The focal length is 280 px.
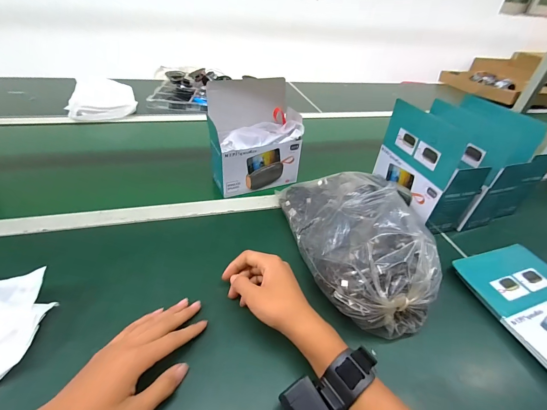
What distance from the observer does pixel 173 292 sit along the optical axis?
40.2 centimetres

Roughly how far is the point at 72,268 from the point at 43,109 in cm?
88.4

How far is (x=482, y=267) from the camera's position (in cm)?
45.6

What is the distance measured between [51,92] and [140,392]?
1.088 m

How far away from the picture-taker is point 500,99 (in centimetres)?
137.8

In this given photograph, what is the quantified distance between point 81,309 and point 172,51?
2.387m

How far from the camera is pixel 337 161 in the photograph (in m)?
0.711

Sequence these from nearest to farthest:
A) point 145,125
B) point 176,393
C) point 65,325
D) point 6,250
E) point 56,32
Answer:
point 176,393 → point 65,325 → point 6,250 → point 145,125 → point 56,32

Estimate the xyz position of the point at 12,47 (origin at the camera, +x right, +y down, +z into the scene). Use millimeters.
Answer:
(-1105, -667, 1194)

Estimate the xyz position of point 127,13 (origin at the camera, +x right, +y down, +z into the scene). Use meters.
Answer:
(-0.883, -1.158, 1.702)

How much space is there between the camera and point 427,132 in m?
0.480

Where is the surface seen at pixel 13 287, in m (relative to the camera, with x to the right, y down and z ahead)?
(-0.316, 0.101, 0.343)

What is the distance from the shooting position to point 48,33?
4.413 feet

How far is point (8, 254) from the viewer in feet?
1.290

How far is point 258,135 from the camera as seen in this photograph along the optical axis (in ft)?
1.804

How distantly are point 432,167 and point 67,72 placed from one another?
6.079 ft

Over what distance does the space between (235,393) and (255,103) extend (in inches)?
19.59

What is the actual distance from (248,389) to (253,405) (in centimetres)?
1.7

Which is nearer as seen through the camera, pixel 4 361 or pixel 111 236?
pixel 4 361

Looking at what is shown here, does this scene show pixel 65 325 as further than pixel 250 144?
No

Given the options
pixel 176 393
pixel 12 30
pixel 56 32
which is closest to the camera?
pixel 176 393

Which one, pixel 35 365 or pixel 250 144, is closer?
pixel 35 365

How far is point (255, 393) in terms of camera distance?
0.312 meters
